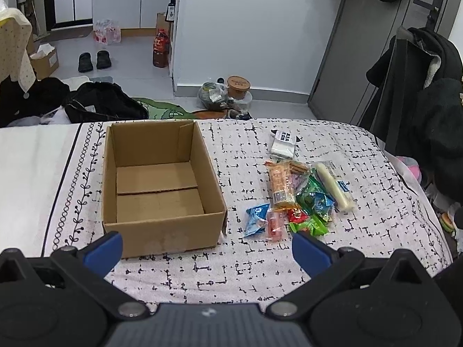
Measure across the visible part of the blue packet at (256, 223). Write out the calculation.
True size: about 4.8 cm
Edges: (256, 234), (258, 205)
Apparent size = sqrt((258 - 256)^2 + (234 - 205)^2) = 29 px
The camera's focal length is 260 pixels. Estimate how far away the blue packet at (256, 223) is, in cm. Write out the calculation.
Depth = focal length * true size / apparent size = 260 * 4.8 / 29 = 43.0 cm
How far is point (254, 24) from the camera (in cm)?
130.4
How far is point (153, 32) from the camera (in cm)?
225.9
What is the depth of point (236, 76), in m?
1.480
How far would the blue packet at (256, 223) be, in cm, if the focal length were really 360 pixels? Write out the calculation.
Depth = focal length * true size / apparent size = 360 * 4.8 / 29 = 59.6 cm
